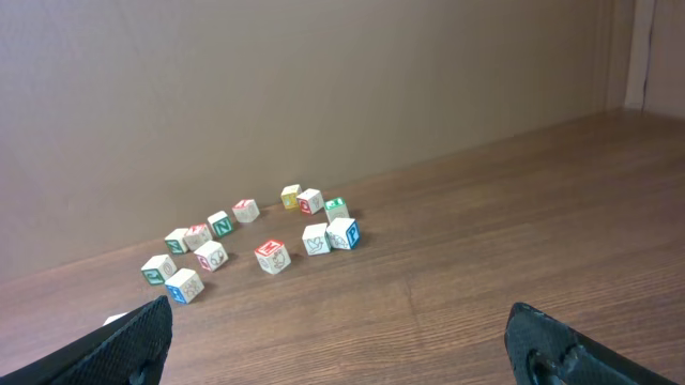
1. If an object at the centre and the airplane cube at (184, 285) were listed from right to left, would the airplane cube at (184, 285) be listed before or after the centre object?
After.
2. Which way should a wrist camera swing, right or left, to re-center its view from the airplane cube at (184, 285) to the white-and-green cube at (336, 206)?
Right.
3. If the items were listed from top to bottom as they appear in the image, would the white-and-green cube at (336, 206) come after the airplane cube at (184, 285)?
No.
